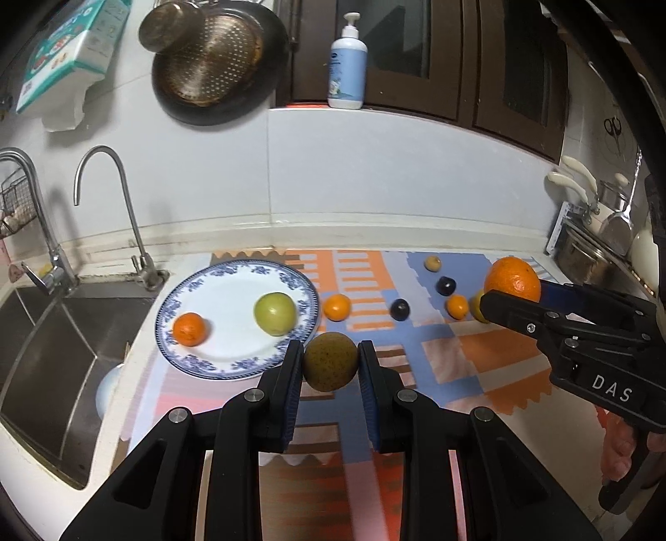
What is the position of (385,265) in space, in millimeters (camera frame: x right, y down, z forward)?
(92, -29, 421)

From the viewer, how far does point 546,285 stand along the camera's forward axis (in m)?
0.129

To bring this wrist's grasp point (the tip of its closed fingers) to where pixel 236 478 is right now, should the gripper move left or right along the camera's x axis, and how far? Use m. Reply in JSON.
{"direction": "left", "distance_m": 0.021}

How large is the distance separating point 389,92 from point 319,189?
239 mm

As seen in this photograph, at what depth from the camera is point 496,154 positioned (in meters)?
0.388

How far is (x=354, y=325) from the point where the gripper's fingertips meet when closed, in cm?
18.3

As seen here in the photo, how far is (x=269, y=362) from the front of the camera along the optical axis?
246 mm

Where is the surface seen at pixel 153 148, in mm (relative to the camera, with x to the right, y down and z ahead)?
(-306, -234, 321)

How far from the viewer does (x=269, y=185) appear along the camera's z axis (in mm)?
402

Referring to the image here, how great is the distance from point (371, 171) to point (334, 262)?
0.170 metres

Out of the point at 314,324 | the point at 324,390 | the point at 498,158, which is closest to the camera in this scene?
the point at 324,390

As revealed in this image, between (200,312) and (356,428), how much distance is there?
24.1 centimetres

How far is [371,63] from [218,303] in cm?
49.1

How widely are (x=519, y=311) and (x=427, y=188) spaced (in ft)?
1.242

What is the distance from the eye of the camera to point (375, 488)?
15.7 cm

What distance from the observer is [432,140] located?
37.4cm

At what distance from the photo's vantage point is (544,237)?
513 millimetres

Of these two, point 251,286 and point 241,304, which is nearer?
point 241,304

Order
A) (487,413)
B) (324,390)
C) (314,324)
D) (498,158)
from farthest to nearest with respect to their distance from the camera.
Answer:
(498,158)
(314,324)
(324,390)
(487,413)

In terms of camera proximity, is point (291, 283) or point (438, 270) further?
point (438, 270)

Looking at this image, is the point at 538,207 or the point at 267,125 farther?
the point at 538,207

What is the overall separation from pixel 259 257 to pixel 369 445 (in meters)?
0.332

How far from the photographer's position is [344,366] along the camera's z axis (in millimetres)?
105

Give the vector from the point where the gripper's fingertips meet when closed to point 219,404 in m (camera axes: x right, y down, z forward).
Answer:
(-0.107, 0.084, 0.082)

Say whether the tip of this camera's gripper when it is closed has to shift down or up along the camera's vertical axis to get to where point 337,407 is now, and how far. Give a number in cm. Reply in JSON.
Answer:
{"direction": "down", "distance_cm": 8.3}

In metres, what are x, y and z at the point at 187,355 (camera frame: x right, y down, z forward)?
(-0.158, 0.080, 0.244)

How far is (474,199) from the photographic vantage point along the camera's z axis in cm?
44.8
